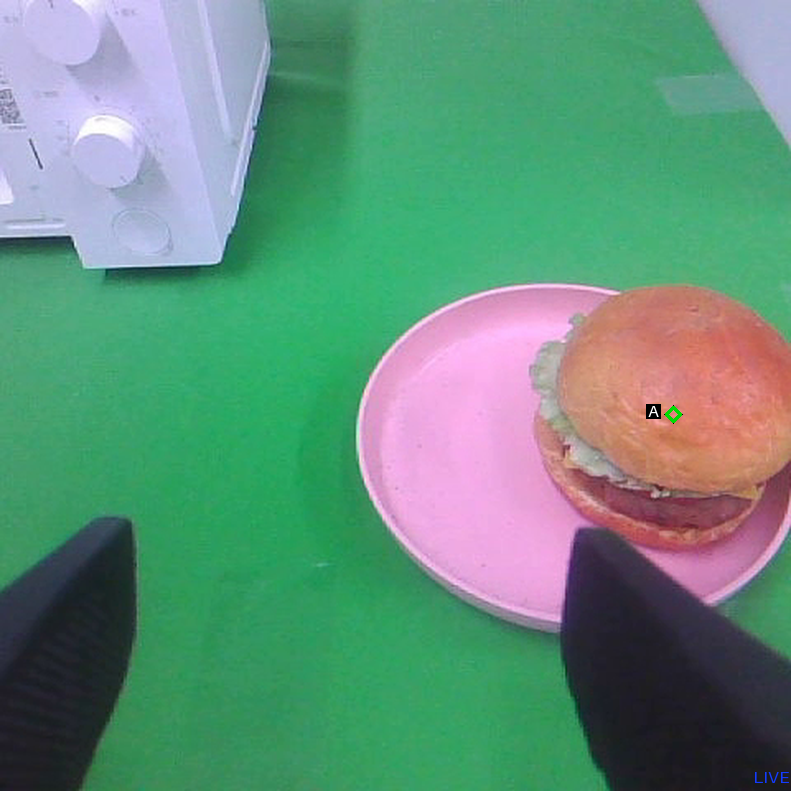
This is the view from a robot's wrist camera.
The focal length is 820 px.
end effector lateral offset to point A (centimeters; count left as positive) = -13.2
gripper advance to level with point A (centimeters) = 20.2
